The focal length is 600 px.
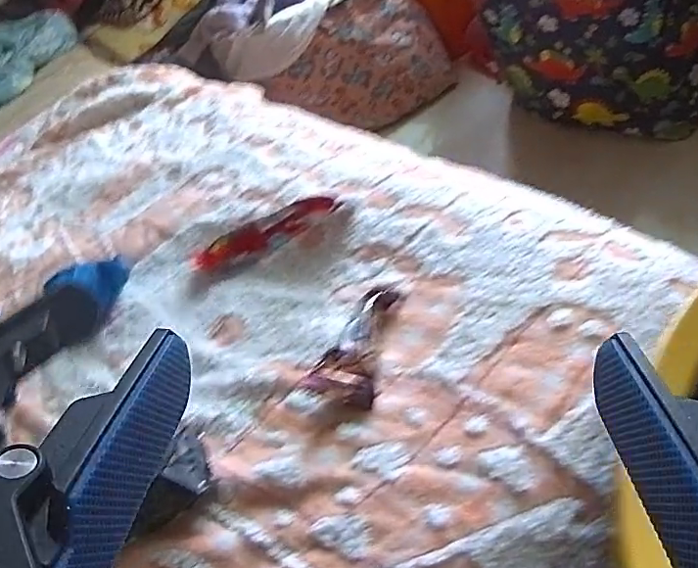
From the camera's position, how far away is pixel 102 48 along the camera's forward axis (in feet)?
4.943

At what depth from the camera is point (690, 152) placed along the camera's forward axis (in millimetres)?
1042

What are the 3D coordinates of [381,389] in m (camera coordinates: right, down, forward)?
(0.015, 0.051, 0.287)

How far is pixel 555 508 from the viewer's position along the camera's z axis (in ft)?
0.742

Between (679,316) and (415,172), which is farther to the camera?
(415,172)

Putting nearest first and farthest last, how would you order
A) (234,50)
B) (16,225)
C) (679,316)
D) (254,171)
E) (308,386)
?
(679,316)
(308,386)
(254,171)
(16,225)
(234,50)

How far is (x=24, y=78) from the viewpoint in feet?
3.880

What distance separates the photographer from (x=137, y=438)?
0.099m

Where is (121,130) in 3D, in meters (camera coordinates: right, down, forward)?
(-0.265, -0.168, 0.645)

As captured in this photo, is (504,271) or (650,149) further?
(650,149)

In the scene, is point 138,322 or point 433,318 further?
point 138,322

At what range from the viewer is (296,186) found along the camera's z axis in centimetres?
42.1

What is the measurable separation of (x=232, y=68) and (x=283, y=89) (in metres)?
0.145

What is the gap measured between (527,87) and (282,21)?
0.570 metres

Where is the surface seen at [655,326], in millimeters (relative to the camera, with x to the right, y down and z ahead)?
(148, 25, 268)

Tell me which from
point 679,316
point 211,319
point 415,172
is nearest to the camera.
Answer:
point 679,316

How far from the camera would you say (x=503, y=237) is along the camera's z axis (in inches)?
12.99

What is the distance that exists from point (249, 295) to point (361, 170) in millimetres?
124

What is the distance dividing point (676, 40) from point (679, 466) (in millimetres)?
1128

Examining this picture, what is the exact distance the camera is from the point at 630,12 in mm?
903

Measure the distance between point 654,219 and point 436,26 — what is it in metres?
0.856

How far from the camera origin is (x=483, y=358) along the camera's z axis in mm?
282

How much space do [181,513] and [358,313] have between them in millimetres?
139
